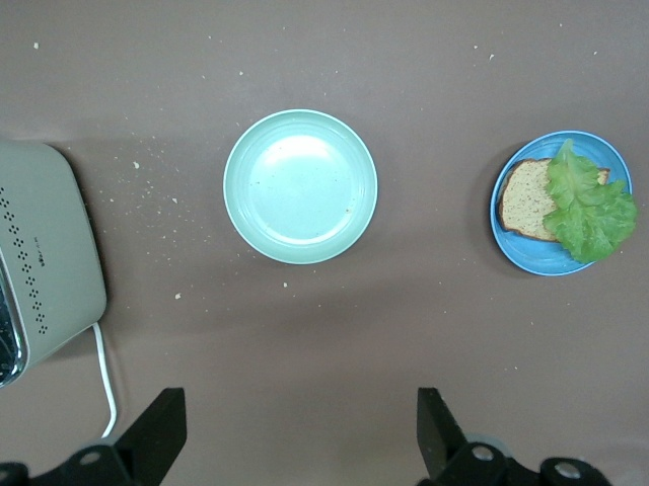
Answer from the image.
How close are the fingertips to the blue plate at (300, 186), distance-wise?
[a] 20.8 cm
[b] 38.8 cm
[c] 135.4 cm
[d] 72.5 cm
b
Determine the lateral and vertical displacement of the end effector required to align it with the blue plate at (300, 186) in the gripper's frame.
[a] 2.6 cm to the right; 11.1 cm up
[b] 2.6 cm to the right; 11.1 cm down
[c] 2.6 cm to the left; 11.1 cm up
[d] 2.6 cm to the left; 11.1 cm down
c
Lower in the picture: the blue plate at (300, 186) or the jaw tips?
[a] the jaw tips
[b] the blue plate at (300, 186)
a
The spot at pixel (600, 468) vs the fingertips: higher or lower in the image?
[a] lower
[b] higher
a
